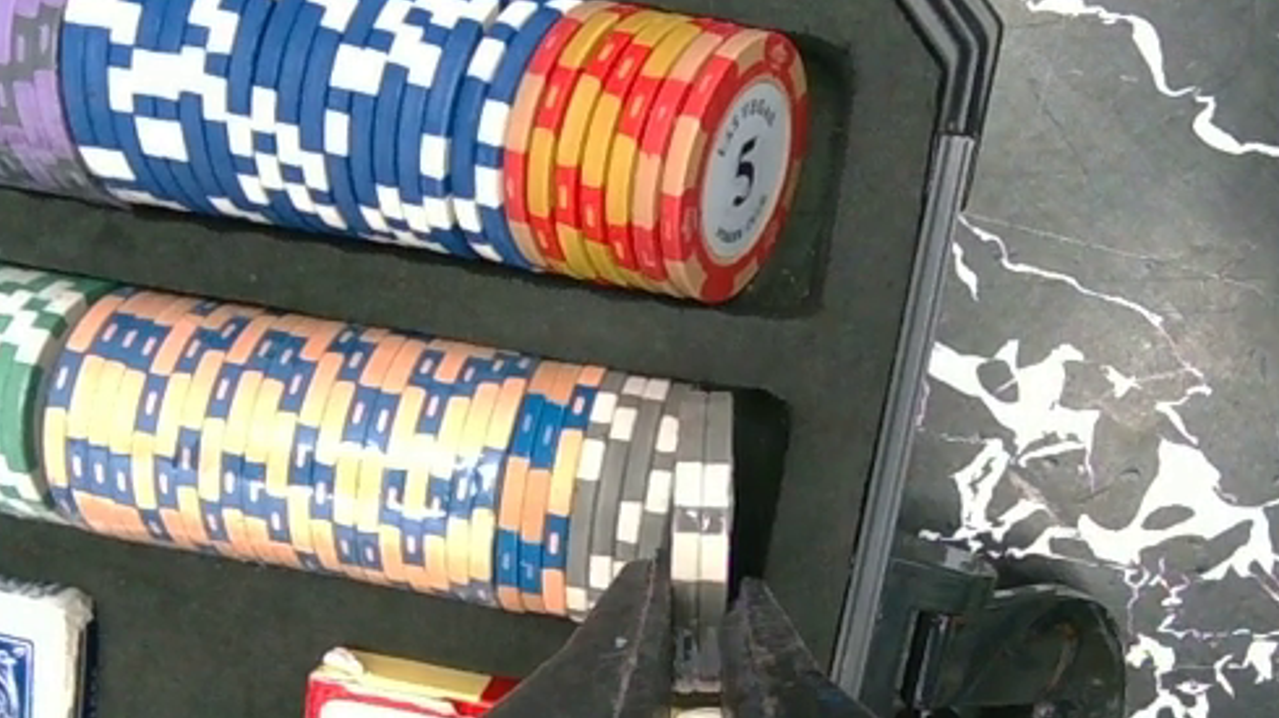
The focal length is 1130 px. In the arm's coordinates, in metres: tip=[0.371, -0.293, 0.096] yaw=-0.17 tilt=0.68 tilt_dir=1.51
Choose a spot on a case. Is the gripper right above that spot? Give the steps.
Case: at (883, 335)
Going straight down, the gripper lands at: (695, 586)
Gap right in the image ≈ 0.025 m
Gap up in the image ≈ 0.032 m
Image right, in the arm's axes = (cos(yaw), sin(yaw)) = (cos(-0.17), sin(-0.17)) = (0.986, -0.169)
Image up, in the arm's axes = (-sin(yaw), cos(yaw)) = (0.169, 0.986)
Move = gap right · image right + gap up · image up = 0.025 · (0.986, -0.169) + 0.032 · (0.169, 0.986) = (0.030, 0.027) m
New position = tip + move = (0.371, -0.293) + (0.030, 0.027) = (0.401, -0.266) m
Distance to move = √(0.030² + 0.027²) = 0.040 m
Lined up (within 0.02 m)? 0.040 ≥ 0.02, so no
